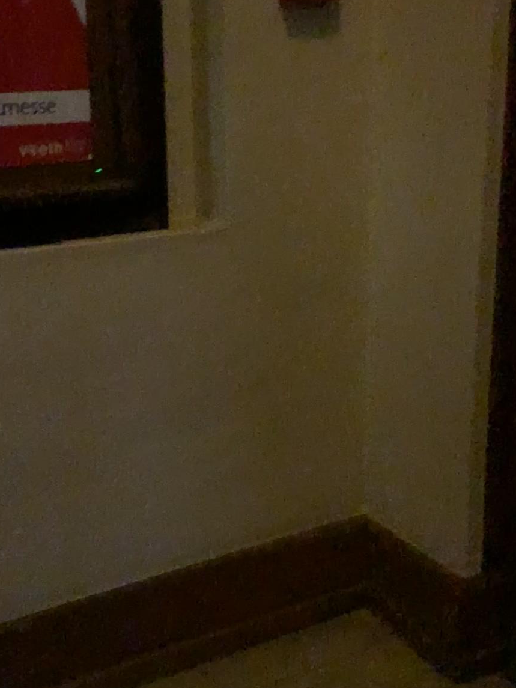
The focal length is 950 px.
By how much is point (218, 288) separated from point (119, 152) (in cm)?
36

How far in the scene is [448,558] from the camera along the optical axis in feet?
7.05

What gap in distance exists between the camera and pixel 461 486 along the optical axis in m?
2.07

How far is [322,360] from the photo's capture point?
7.24ft

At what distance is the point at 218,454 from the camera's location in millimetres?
2120

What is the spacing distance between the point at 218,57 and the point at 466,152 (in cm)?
54

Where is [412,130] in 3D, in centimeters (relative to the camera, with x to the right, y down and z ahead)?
(33, -46, 205)

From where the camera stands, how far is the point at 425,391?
2144 mm

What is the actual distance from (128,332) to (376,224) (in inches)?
24.5

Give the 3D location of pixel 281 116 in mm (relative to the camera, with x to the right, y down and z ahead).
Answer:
(51, -477, 1981)

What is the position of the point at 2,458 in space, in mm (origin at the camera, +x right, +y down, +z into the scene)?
(-497, 224, 1847)

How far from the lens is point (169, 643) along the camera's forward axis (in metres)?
2.13

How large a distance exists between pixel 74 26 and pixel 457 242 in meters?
0.88

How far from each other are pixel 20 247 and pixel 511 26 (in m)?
1.03

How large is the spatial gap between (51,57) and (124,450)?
2.66ft

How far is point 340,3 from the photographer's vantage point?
199cm

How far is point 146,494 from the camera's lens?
205 cm

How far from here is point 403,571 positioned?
228 cm
